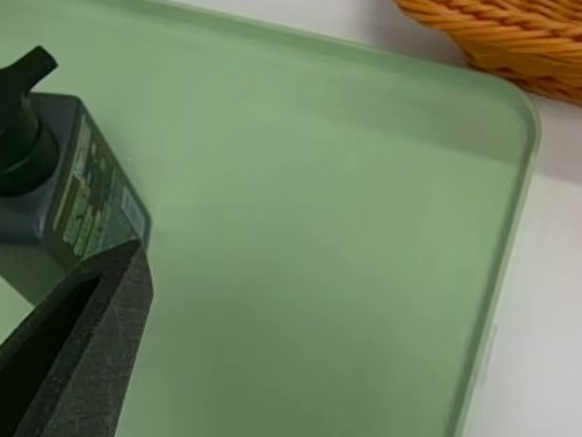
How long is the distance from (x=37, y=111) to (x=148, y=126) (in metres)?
0.120

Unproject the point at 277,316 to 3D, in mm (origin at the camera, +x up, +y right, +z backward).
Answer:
(-47, -5, -415)

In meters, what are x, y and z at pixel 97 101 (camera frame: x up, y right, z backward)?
(0.060, -0.099, -0.487)

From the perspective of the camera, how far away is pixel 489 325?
1.299ft

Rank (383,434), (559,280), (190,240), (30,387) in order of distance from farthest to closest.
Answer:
(190,240)
(559,280)
(383,434)
(30,387)

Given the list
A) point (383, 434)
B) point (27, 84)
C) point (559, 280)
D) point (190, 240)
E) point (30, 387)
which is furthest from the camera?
point (190, 240)

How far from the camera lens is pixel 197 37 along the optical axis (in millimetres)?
498

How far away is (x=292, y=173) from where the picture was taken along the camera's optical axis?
0.451 m

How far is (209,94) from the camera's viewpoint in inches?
18.88

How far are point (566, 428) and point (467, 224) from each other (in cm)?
10.9

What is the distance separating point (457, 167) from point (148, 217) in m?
0.154

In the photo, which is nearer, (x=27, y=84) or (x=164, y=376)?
(x=27, y=84)

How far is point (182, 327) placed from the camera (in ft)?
1.375

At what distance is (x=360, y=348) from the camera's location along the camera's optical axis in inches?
15.83

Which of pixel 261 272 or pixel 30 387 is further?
pixel 261 272

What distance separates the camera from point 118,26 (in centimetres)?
50.9

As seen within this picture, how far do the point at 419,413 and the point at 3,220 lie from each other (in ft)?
0.616

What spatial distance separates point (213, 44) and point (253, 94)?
41 mm

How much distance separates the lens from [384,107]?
462 millimetres

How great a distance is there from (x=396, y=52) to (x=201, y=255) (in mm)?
153

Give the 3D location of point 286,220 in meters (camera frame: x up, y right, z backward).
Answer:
(-0.002, -0.001, -0.438)

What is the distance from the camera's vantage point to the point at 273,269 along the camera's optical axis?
0.427m
